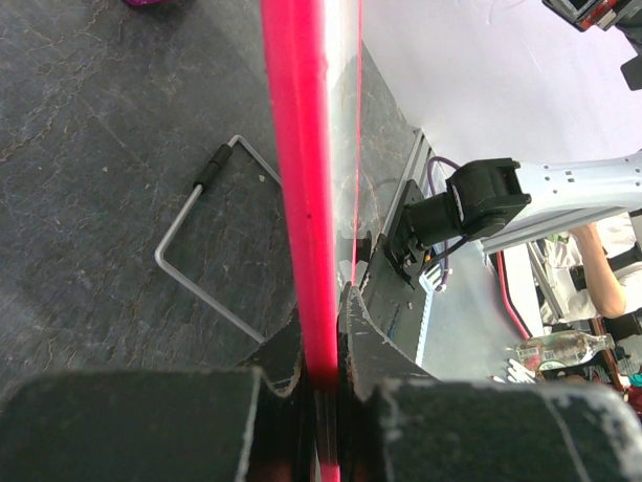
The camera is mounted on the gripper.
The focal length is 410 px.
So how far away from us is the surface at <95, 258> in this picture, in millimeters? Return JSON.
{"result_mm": 217}
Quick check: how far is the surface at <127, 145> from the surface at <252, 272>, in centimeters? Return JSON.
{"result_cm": 11.9}
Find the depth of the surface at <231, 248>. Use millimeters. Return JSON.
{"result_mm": 297}
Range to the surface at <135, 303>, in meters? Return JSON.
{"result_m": 0.227}
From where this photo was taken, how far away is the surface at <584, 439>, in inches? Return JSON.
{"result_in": 1.2}
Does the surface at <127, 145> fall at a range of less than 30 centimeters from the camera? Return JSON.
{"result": true}
